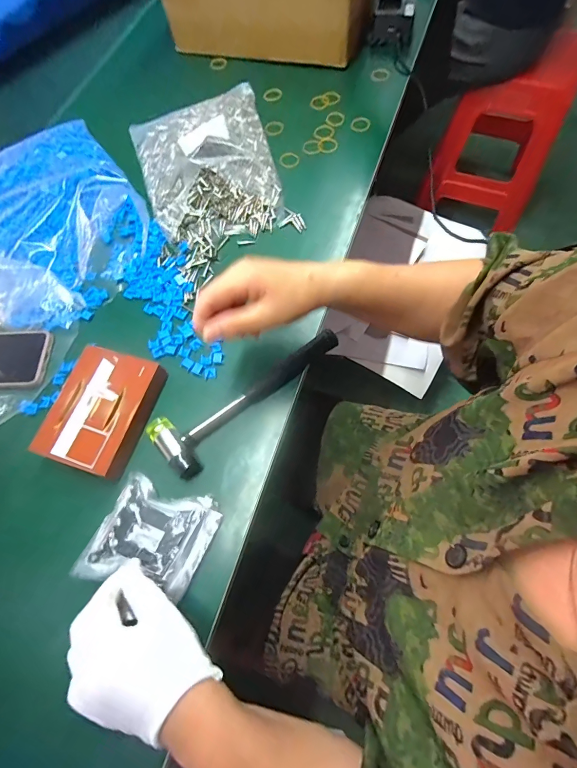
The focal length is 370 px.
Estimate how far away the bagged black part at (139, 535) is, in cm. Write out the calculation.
Endpoints: (140, 473), (86, 580)
True size: about 12.3 cm
Size in the image = sqrt((140 - 86)^2 + (580 - 473)^2) = 120 px
Distance = focal length * true size / size in the image = 370 * 12.3 / 120 = 37.9 cm
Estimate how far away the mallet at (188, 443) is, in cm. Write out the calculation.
Endpoints: (174, 471), (328, 329)
True size: about 24.8 cm
Size in the image = sqrt((328 - 174)^2 + (471 - 329)^2) = 209 px
Distance = focal length * true size / size in the image = 370 * 24.8 / 209 = 43.9 cm
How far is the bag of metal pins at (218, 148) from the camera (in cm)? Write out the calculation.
Endpoints: (144, 183), (268, 144)
True size: about 20.1 cm
Size in the image = sqrt((268 - 144)^2 + (183 - 144)^2) = 130 px
Distance = focal length * true size / size in the image = 370 * 20.1 / 130 = 57.2 cm
